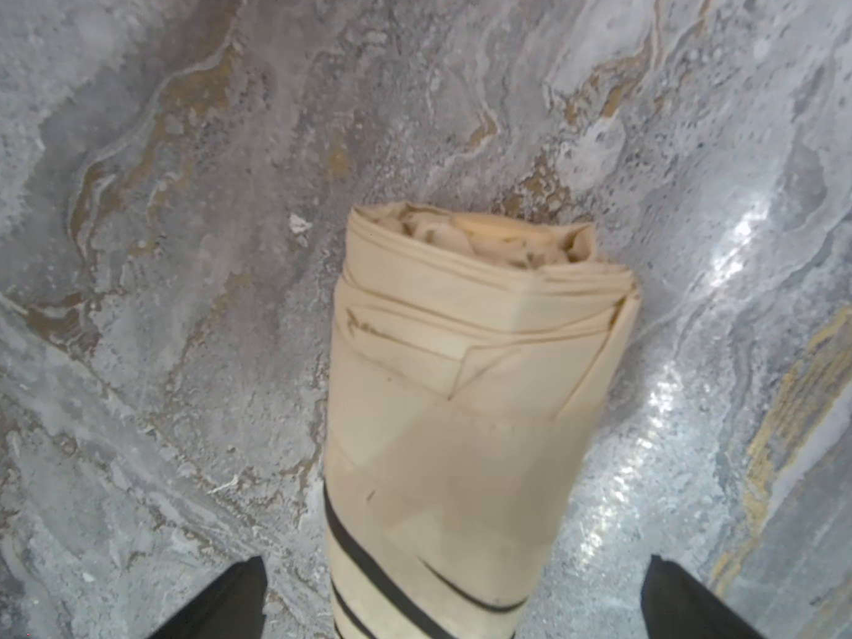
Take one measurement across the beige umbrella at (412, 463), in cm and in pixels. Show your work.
Real size ~ 6.2 cm
Endpoints: (325, 454), (573, 481)
Apparent size = sqrt((573 - 325)**2 + (481 - 454)**2) = 249 px
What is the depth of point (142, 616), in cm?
19.7
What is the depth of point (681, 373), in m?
0.116
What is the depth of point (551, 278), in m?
0.073
